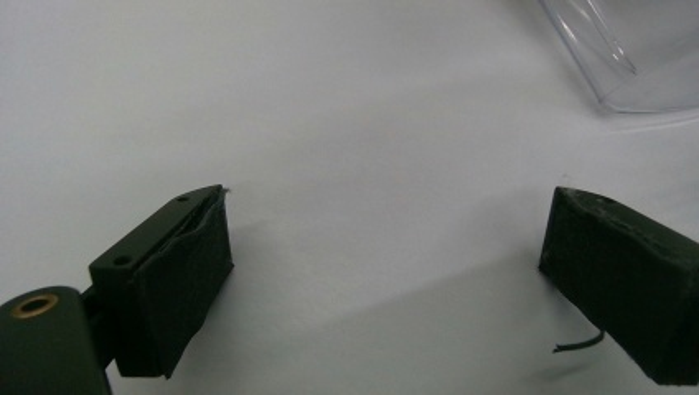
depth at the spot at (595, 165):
0.117 m
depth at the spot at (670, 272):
0.060 m
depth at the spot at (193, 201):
0.083 m
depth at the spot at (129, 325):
0.062 m
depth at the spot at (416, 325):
0.099 m
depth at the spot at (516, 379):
0.093 m
